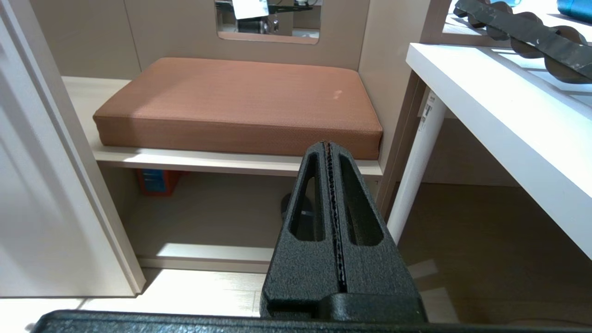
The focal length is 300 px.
Q: i need the depth for point (398,230)
I need it in centimeters.
A: 68 centimeters
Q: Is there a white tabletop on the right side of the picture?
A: Yes, a white tabletop is on the right side.
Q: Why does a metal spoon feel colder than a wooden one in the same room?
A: Metal conducts heat away from your hand faster than wood does, so it feels colder.
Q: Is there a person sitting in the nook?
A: No, nobody is sitting there.
Q: Estimate depth: the point @ (499,120). I need it in centimeters.
A: 30 centimeters
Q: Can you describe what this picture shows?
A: A black gripper points toward a built-in nook with a brown cushion on a shelf, with an open space below it and a white table to the right.
Q: Distance between the brown seat cushion @ (240,102) and the point @ (499,120) please
I need it in centimeters.
A: 59 centimeters
